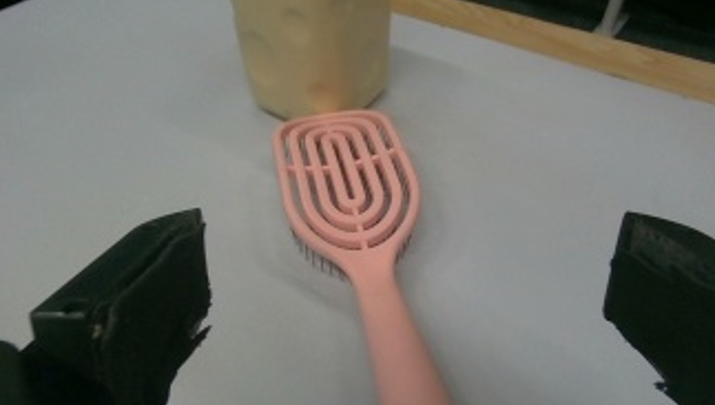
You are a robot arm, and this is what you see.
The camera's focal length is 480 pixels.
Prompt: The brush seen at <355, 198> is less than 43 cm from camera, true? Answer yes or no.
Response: Yes

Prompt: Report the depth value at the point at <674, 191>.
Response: 28.8 cm

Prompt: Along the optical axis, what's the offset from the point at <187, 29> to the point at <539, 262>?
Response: -19.0 cm

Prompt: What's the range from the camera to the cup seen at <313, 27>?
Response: 27.2 cm

